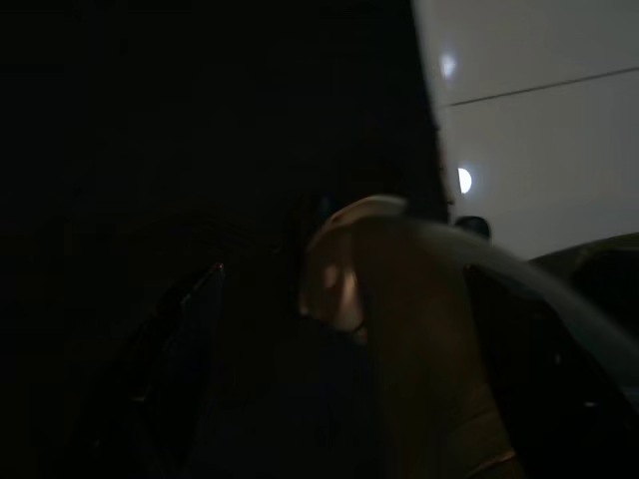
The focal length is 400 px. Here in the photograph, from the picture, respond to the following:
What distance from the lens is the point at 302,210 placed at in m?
0.553

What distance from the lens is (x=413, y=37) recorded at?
1.831 feet

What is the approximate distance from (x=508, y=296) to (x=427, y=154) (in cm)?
52.1

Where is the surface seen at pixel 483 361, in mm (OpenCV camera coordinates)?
(37, 28, 94)

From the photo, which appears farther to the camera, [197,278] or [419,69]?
[419,69]

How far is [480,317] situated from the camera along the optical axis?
98mm

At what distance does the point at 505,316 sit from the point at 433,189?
52.1 cm

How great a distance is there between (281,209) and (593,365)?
1.617 feet

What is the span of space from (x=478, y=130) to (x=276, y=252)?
1.127 ft

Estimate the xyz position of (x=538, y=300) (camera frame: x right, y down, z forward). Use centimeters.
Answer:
(4.5, 1.3, 8.5)

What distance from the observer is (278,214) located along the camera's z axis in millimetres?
548

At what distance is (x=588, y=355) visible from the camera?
2.91 inches

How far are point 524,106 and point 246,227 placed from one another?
443mm

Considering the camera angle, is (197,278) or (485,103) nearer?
(197,278)

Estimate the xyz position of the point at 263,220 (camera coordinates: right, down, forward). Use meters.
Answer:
(-0.084, -0.028, 0.546)

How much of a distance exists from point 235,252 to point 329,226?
0.283 m

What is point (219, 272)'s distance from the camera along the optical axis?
111 mm

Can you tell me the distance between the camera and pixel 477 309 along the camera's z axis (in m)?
0.100

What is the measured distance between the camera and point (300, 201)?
1.811ft

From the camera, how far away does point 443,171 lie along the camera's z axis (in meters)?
0.588
